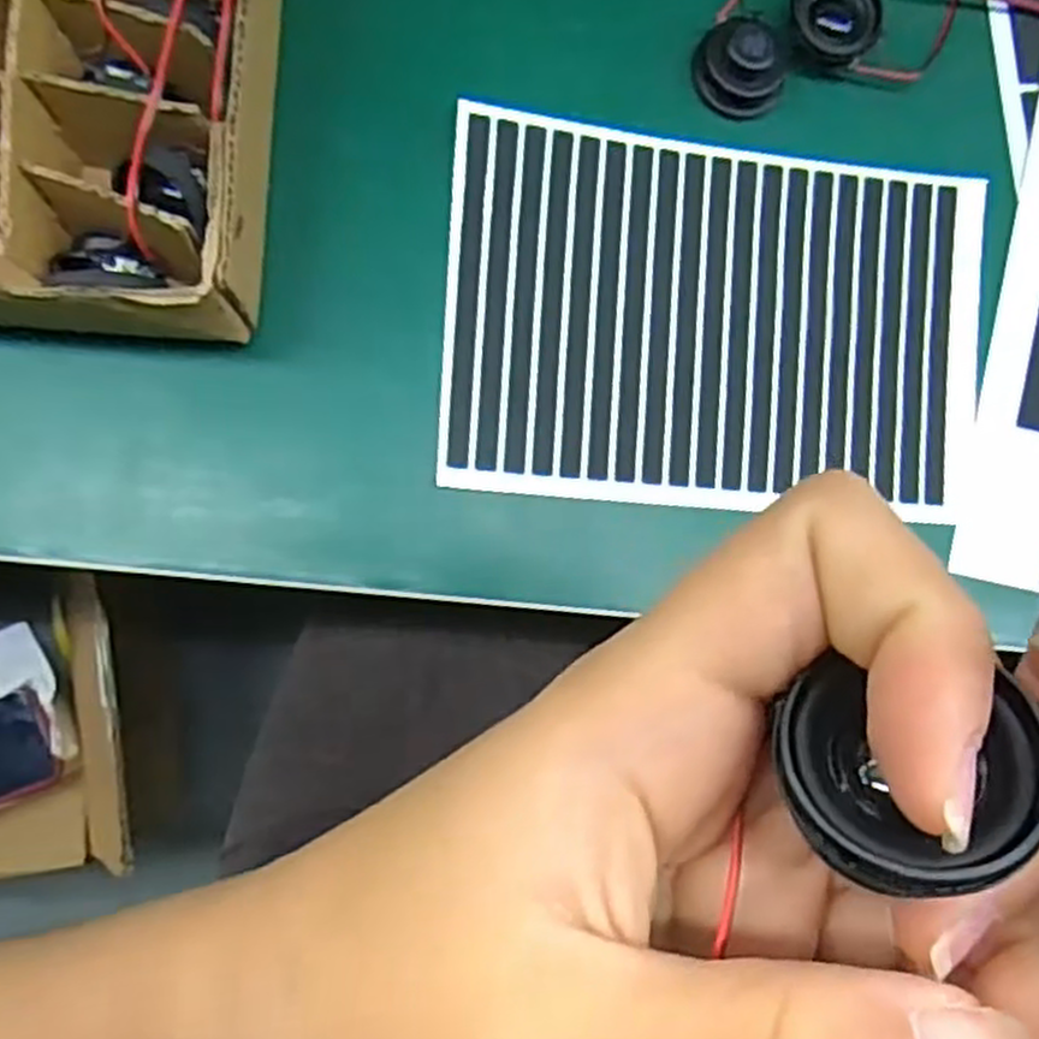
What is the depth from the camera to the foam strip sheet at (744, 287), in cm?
30.6
